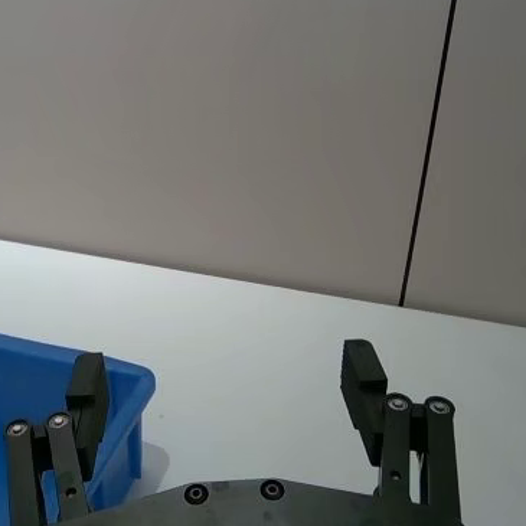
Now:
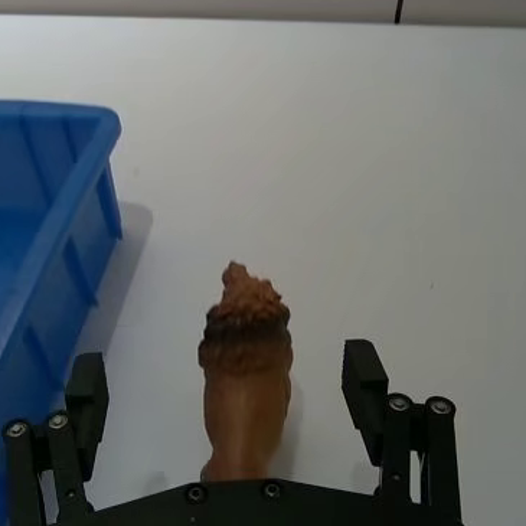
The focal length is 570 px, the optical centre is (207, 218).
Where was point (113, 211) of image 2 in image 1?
[136, 454]
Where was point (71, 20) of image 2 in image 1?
[128, 265]
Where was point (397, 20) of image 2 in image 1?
[400, 303]
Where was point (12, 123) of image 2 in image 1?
[71, 368]
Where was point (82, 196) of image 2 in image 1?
[117, 445]
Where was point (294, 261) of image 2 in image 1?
hidden
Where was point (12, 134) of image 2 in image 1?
[69, 377]
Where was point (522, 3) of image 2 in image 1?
[508, 302]
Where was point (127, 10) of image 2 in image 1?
[176, 262]
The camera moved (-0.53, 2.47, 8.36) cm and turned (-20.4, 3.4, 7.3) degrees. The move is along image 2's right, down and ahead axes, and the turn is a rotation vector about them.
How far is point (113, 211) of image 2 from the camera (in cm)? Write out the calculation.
Same point in image 1: (136, 454)
Lens distortion: small
Corrected for the turn = (136, 454) rotated by (20.4, -3.4, -7.3) degrees = (124, 249)
Disparity in y = 249 - 211 = 38 px
Pixels from centre = 249 - 218 = 31 px
Depth = (focal length * move down - pixels from centre * move ahead) / disparity = (570 * 2.47 - 31 * 8.36) / 38 = (1407.9 - 259.16) / 38 = 1148.74 / 38 = 30.2 cm
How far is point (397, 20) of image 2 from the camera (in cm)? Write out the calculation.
Same point in image 1: (400, 303)
Lens distortion: small
Corrected for the turn = (400, 303) rotated by (20.4, -3.4, -7.3) degrees = (362, 75)
Disparity in y = 75 - 20 = 55 px
Pixels from centre = 75 - 218 = -143 px
Depth = (focal length * move down - pixels from centre * move ahead) / disparity = (570 * 2.47 - (-143) * 8.36) / 55 = (1407.9 - (-1195.48)) / 55 = 2603.38 / 55 = 47.3 cm
